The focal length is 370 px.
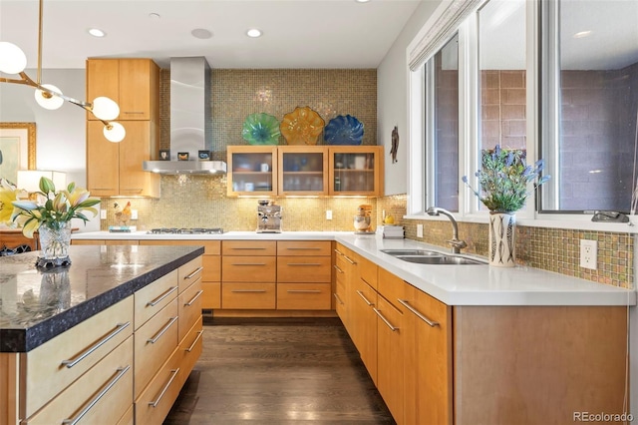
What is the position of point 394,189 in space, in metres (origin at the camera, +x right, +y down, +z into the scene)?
(0.74, -0.23, 3.65)

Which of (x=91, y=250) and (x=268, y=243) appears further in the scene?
(x=268, y=243)

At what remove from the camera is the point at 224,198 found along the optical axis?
4.32m

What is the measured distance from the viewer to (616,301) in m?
1.14

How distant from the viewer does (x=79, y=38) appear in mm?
3543

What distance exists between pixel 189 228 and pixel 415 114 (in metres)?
2.74

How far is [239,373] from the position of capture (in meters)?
2.54

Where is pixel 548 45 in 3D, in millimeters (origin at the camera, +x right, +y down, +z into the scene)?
(1026, -746, 1654)

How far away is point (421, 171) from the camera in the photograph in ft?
10.4

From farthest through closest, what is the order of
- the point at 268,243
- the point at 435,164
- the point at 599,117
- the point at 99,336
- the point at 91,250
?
the point at 268,243, the point at 435,164, the point at 91,250, the point at 599,117, the point at 99,336

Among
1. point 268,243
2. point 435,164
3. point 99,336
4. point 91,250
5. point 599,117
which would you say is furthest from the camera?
point 268,243

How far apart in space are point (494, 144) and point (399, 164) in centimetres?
135

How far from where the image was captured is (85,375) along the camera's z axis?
103 centimetres

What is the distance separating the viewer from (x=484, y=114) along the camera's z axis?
2.30 m

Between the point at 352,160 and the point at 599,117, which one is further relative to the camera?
the point at 352,160

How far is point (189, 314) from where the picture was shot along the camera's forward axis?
226 cm

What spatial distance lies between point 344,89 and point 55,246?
351 centimetres

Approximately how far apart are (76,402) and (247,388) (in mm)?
1506

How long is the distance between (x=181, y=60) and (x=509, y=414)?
4.21m

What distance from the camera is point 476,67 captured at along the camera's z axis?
7.75ft

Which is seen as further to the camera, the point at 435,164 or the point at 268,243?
the point at 268,243

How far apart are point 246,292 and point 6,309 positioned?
2903 mm

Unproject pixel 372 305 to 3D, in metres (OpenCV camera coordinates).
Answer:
(0.31, 0.55, 2.17)
